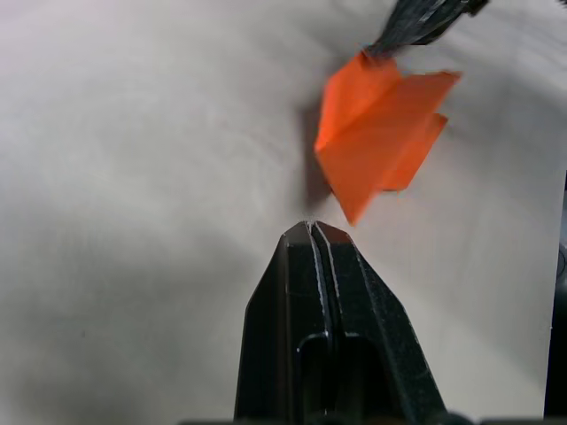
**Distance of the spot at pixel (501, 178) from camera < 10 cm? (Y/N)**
N.

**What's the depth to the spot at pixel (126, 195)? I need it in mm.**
Approximately 137 mm.

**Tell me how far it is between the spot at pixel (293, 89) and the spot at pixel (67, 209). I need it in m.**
Approximately 0.122 m.

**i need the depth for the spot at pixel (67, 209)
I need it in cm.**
Approximately 12.9 cm.

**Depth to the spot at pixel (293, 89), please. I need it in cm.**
Approximately 18.7 cm.

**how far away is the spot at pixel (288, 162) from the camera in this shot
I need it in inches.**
Approximately 6.4 in.

